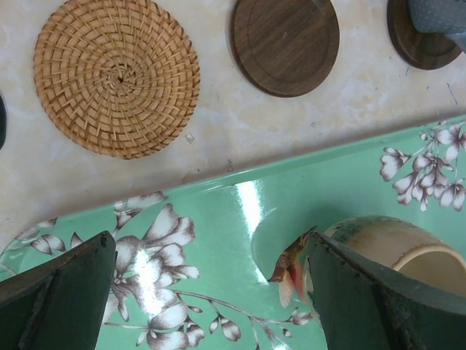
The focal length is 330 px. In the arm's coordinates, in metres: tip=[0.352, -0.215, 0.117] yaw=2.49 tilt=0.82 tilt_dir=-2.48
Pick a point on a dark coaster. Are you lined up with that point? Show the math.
Dark coaster: at (284, 43)
Spot straight below the gripper: (178, 214)
Offset right in the picture: about 0.080 m
Offset up in the picture: about 0.128 m
Picture right, in the arm's axes = (cos(yaw), sin(yaw)) = (cos(2.49), sin(2.49)) = (-0.795, 0.606)
Picture up, in the arm's axes = (-sin(yaw), cos(yaw)) = (-0.606, -0.795)
Move = offset right * picture right + offset up * picture up = 0.080 * (-0.795, 0.606) + 0.128 * (-0.606, -0.795) = (-0.141, -0.053) m
Goal = tip + move = (0.352, -0.215) + (-0.141, -0.053) = (0.211, -0.268) m
Distance to move = sqrt((-0.141)^2 + (-0.053)^2) = 0.151 m
Lined up (within 0.02 m)? 0.151 >= 0.02, so no
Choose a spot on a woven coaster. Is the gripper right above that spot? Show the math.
Woven coaster: at (116, 75)
Spot straight below the gripper: (178, 214)
Offset right in the picture: about -0.042 m
Offset up in the picture: about 0.096 m
Picture right, in the arm's axes = (cos(yaw), sin(yaw)) = (cos(2.49), sin(2.49)) = (-0.795, 0.606)
Picture up, in the arm's axes = (-sin(yaw), cos(yaw)) = (-0.606, -0.795)
Move = offset right * picture right + offset up * picture up = -0.042 * (-0.795, 0.606) + 0.096 * (-0.606, -0.795) = (-0.025, -0.102) m
Goal = tip + move = (0.352, -0.215) + (-0.025, -0.102) = (0.327, -0.317) m
Distance to move = sqrt((-0.025)^2 + (-0.102)^2) = 0.105 m
Lined up (within 0.02 m)? 0.105 >= 0.02, so no
